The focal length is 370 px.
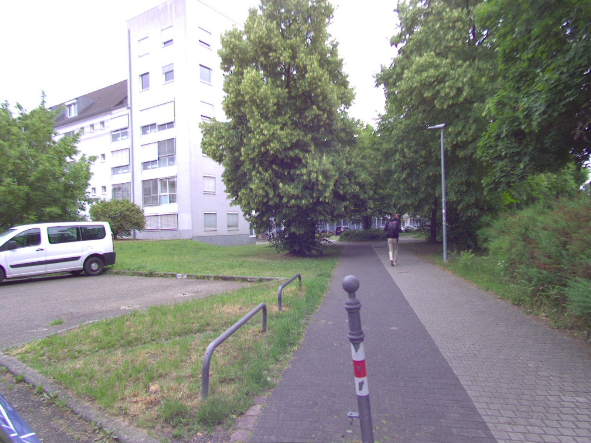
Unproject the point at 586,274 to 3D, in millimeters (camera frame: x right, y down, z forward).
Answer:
(3654, 643, 4687)

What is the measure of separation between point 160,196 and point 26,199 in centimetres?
1309

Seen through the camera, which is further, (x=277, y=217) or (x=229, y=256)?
(x=229, y=256)

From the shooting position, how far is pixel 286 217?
15.3 metres

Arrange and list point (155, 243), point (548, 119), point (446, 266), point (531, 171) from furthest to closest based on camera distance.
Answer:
point (155, 243) → point (446, 266) → point (531, 171) → point (548, 119)

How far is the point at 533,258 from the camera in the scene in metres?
6.08

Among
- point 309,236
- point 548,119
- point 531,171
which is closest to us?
point 548,119

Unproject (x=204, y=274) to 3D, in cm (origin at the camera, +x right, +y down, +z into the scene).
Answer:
(-275, 157, 1116)

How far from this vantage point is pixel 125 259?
58.4 feet

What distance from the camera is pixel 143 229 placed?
28.8 m

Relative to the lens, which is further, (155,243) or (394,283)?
(155,243)

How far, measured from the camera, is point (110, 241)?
13.8 m

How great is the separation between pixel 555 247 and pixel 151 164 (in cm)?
3164

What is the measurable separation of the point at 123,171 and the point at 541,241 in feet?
121

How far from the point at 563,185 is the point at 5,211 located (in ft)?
120

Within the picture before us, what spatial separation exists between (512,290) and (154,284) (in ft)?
28.0

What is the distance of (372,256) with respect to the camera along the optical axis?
56.2 ft

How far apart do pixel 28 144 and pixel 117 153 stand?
15.8 m

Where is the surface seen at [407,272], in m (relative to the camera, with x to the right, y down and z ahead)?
(3.30, 1.47, 10.93)

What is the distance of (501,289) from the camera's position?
745cm

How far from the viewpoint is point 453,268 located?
1113 centimetres

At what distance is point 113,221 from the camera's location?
88.8 ft

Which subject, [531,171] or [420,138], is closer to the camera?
[531,171]
